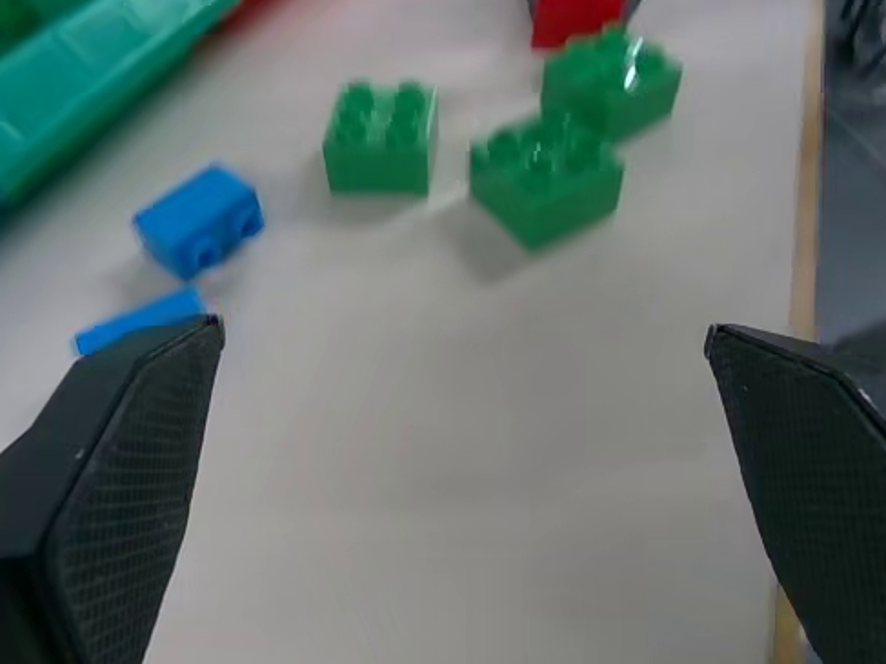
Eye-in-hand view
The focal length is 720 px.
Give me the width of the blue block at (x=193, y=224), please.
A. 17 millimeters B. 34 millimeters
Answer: B
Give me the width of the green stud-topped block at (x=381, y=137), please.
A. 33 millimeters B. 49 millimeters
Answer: A
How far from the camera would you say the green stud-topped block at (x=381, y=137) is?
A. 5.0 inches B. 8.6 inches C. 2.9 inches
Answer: B
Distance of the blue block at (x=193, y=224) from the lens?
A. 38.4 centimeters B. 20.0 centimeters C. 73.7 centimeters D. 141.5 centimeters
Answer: B
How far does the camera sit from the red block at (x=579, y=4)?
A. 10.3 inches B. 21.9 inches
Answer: A
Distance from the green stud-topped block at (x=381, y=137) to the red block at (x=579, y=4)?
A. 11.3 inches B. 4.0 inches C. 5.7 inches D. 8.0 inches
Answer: B
